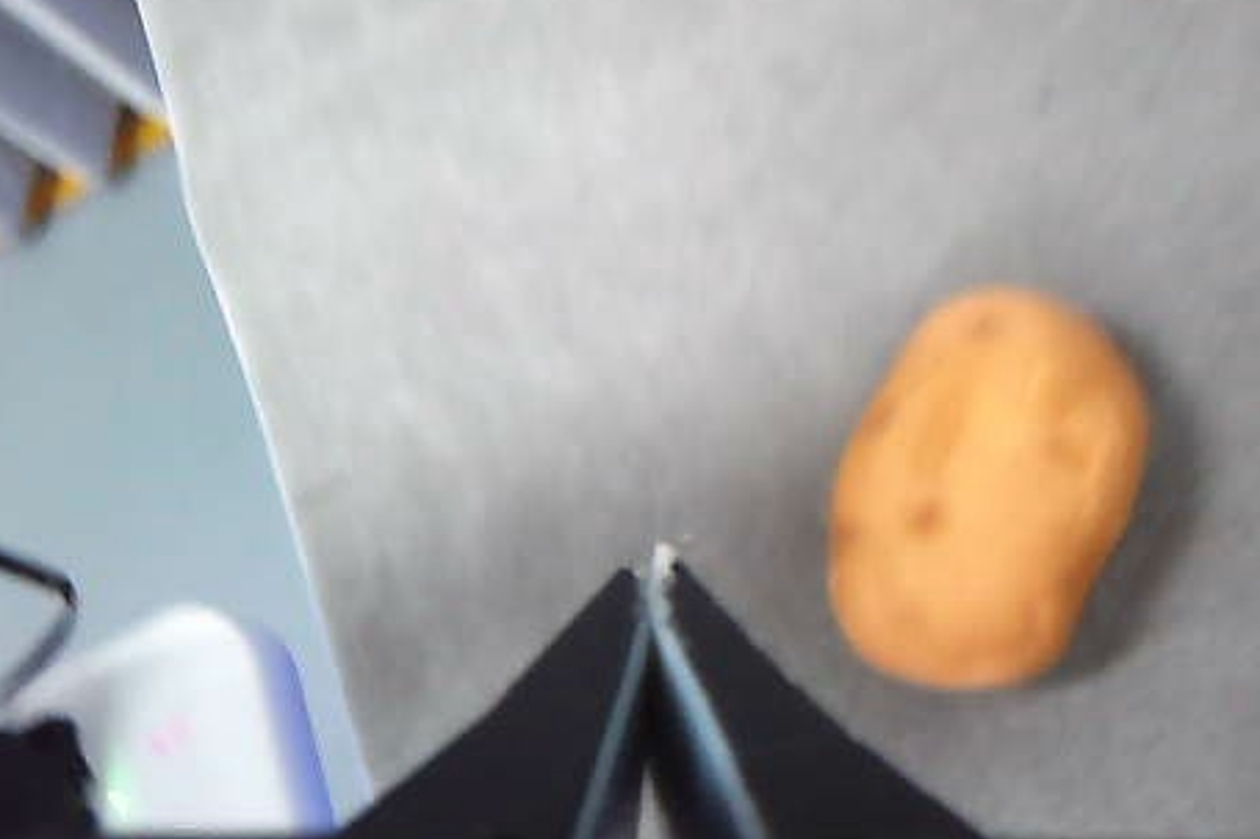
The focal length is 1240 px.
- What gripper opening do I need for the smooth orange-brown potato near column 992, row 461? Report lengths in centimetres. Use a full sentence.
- The breadth of the smooth orange-brown potato near column 992, row 461 is about 5.8 centimetres.
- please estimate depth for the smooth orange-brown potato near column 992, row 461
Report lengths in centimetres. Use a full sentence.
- The depth of the smooth orange-brown potato near column 992, row 461 is 25.6 centimetres.
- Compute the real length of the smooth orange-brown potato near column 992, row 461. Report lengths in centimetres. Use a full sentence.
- In the real world, the longest dimension of the smooth orange-brown potato near column 992, row 461 is about 8.7 centimetres.
